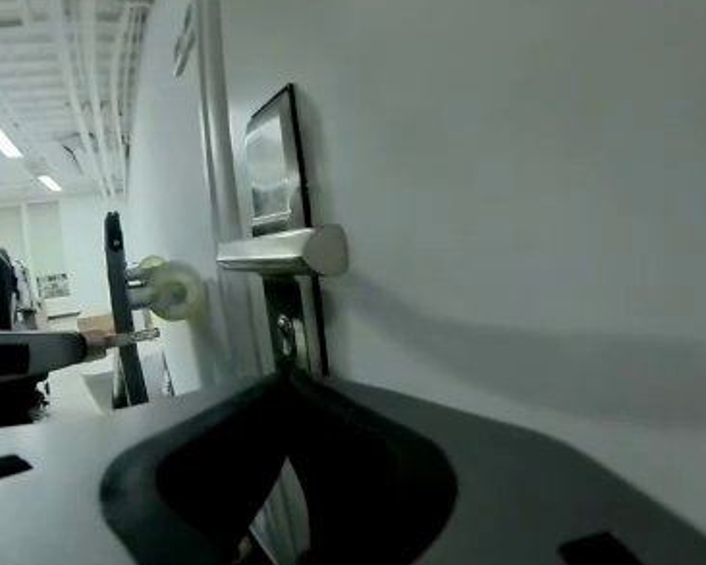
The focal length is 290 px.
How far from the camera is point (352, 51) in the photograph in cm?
14.4

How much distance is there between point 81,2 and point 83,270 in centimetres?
415.9

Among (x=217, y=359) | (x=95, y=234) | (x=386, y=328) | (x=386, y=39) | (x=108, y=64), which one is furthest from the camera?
(x=95, y=234)

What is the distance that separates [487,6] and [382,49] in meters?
0.060

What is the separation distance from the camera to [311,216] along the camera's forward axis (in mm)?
210

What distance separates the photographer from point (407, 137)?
0.456ft

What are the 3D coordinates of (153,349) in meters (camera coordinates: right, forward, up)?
(-1.498, 1.926, -0.578)

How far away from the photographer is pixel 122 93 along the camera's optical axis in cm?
144.1

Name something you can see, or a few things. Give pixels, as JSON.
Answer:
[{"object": "key", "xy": [122, 338]}]

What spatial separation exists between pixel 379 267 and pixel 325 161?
0.080m

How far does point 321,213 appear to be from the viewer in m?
0.201

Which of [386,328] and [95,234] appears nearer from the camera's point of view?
[386,328]

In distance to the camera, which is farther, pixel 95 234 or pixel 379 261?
pixel 95 234

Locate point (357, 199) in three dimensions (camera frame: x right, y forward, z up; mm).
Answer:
(4, 174, 50)

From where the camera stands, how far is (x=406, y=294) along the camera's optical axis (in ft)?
0.547

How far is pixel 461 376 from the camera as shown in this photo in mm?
152

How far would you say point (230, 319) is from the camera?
391 millimetres

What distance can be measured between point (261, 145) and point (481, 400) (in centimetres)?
23.6
